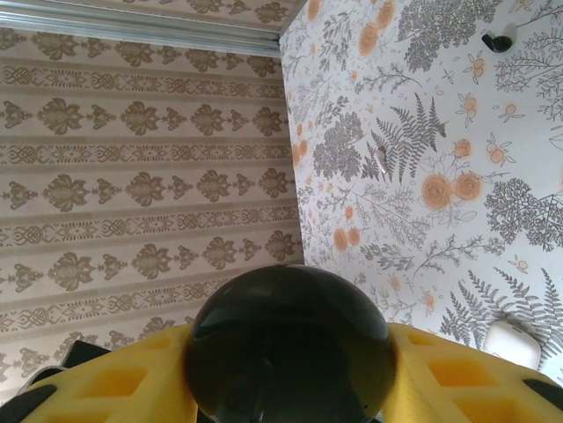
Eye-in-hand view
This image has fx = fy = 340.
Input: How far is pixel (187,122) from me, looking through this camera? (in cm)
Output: about 71.8 centimetres
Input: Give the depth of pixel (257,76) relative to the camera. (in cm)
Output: about 79.0 centimetres
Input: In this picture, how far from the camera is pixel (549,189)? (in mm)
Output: about 284 millimetres
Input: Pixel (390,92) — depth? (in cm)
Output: about 44.5 centimetres
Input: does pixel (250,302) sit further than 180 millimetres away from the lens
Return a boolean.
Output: false
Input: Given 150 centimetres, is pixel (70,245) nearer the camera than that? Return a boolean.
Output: true
